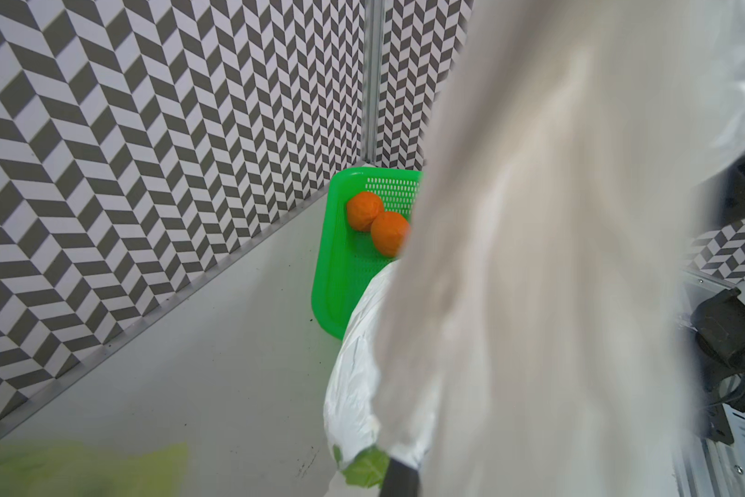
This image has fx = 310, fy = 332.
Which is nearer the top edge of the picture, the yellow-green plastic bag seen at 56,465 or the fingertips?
the fingertips
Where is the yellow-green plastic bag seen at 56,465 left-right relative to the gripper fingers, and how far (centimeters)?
34.4 centimeters to the left
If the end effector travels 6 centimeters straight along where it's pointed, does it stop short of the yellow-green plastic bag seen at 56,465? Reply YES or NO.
YES
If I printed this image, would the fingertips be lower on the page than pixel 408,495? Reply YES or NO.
NO
